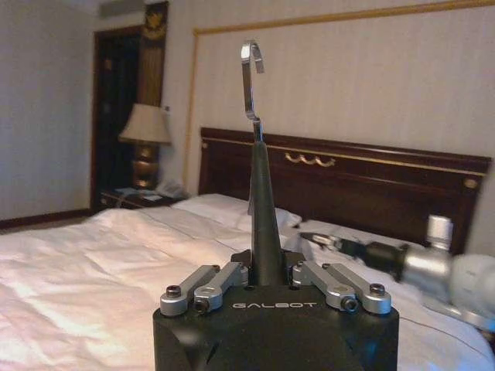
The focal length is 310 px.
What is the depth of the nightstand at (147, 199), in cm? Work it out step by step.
Physical size ≈ 71.0 cm
Edges: (100, 199), (182, 199)
Size in the image = 182 - 100 = 82 px
Distance = focal length · physical size / size in the image = 310 · 71.0 / 82 = 268.4 cm
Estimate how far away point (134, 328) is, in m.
0.832
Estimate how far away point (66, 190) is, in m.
3.451
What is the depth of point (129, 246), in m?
1.408
